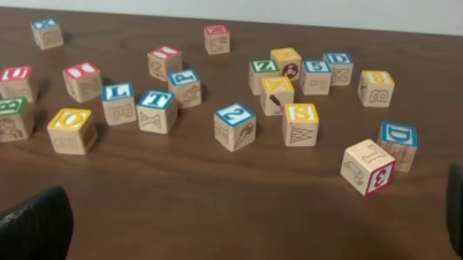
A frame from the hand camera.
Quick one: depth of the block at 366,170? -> Roughly 29.3cm.
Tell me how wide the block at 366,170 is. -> About 4.5cm.
